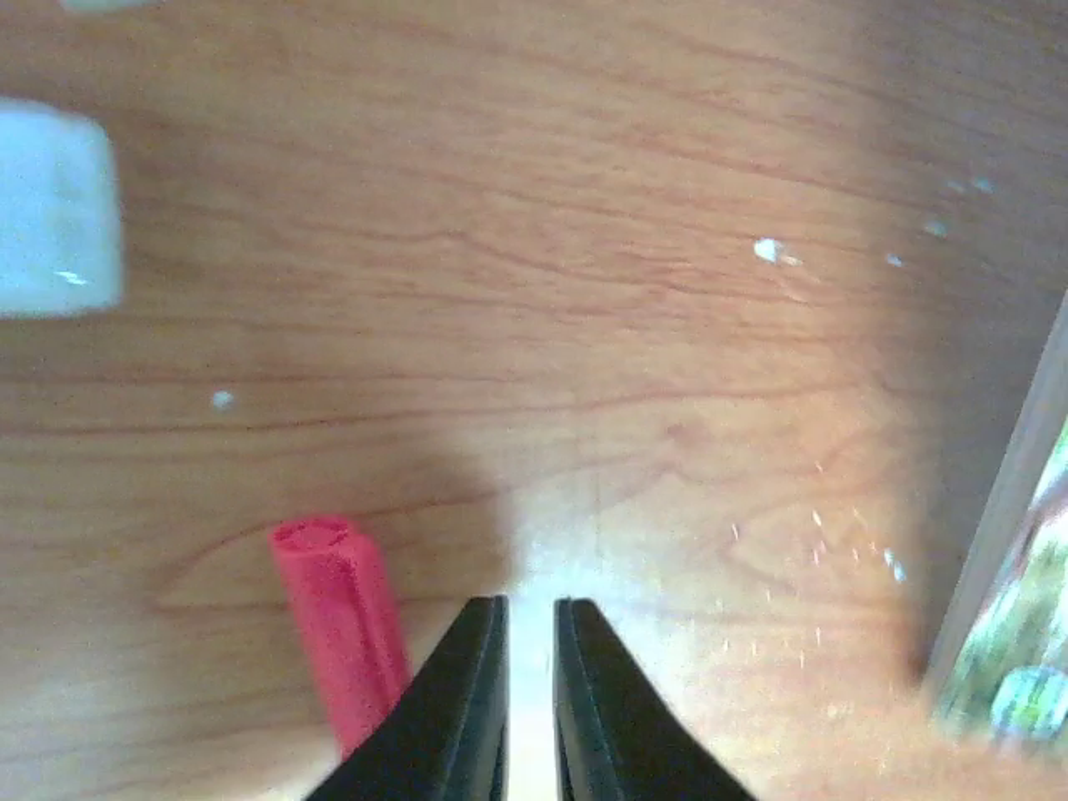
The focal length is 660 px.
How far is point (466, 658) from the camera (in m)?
0.072
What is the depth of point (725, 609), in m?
0.120
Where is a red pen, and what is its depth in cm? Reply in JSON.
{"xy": [344, 626], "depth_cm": 8.7}
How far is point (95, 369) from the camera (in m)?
0.083
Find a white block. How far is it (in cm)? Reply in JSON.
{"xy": [50, 209], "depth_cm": 7.8}
